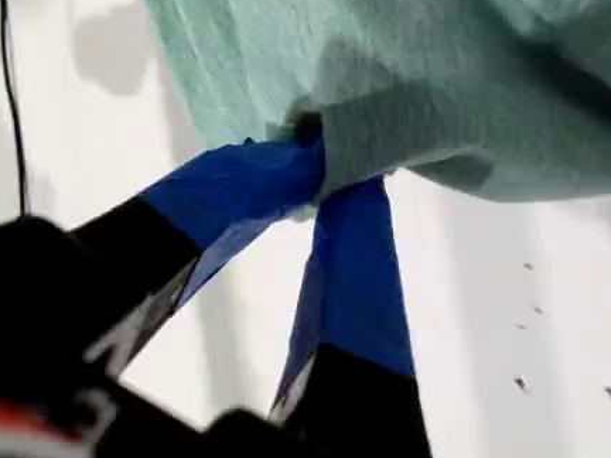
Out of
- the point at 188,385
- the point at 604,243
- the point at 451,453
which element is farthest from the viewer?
the point at 188,385

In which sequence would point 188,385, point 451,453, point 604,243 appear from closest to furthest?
point 604,243, point 451,453, point 188,385

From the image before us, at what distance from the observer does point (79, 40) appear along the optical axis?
0.32 meters

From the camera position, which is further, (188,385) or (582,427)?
(188,385)

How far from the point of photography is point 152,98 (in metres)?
0.29

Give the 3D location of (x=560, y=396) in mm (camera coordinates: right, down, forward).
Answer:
(73, 48, 200)

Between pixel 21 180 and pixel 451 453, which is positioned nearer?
pixel 451 453

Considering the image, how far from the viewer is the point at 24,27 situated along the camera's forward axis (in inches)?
13.62

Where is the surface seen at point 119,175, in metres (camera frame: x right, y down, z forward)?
(-0.088, -0.025, 0.330)

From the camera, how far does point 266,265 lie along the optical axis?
270 mm

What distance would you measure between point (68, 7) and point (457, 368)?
23.0 cm

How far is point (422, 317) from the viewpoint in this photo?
225 mm

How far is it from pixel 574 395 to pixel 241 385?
0.15 m

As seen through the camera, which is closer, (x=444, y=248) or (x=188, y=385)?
(x=444, y=248)

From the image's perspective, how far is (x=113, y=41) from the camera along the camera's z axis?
0.30 metres

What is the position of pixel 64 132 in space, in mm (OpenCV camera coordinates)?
(-121, -49, 353)

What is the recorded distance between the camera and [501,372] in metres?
0.21

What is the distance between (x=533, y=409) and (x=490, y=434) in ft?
0.07

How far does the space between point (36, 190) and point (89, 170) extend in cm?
6.3

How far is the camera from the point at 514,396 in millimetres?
211

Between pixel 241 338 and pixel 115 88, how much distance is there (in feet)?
0.41

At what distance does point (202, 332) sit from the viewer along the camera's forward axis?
31.7cm

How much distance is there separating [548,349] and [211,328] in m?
0.16
